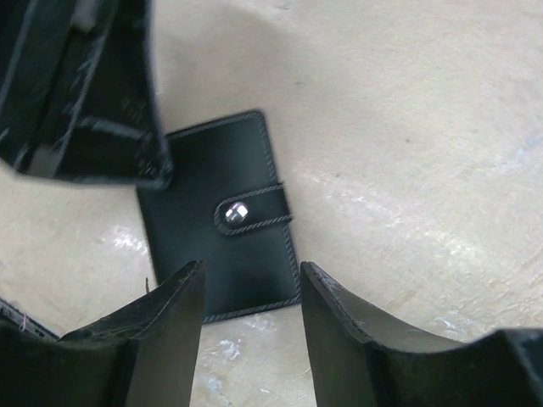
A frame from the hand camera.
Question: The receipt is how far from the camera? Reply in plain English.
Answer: I can't spot any receipt.

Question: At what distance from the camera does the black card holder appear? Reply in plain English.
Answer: The camera is 19.9 centimeters from the black card holder.

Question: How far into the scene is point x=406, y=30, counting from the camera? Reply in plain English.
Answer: Roughly 20.4 centimeters from the viewpoint.

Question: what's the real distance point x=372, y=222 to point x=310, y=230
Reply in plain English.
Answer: ~3.4 centimeters

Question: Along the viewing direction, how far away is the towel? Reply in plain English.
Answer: I'd need a view that shows the towel, and this one doesn't.

